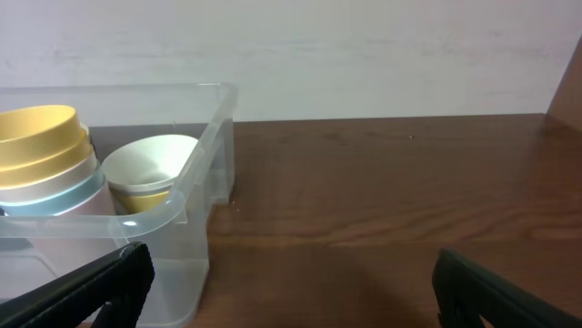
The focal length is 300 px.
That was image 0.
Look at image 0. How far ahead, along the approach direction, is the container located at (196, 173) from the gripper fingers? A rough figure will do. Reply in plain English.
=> Counting only the direction the gripper points, the container located at (196, 173) is ahead of the jaw tips by 0.12m.
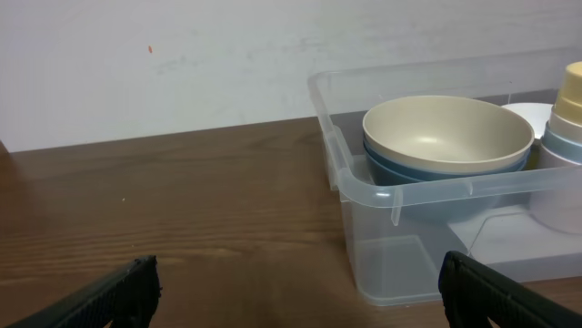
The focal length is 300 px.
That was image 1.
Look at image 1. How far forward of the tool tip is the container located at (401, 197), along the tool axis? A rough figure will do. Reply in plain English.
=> Along the gripper's pointing direction, the container located at (401, 197) lies ahead of the fingertips by 0.08m.
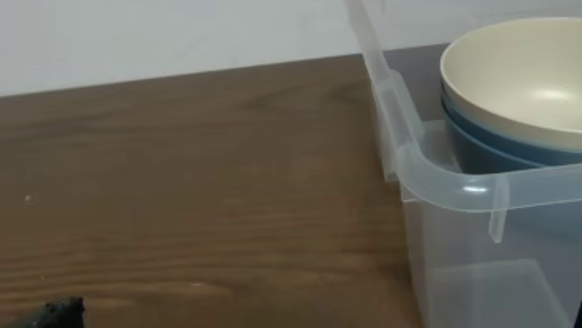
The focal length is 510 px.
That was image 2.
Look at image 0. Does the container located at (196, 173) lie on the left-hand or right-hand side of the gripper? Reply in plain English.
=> With the gripper as reference, the container located at (196, 173) sits to the left.
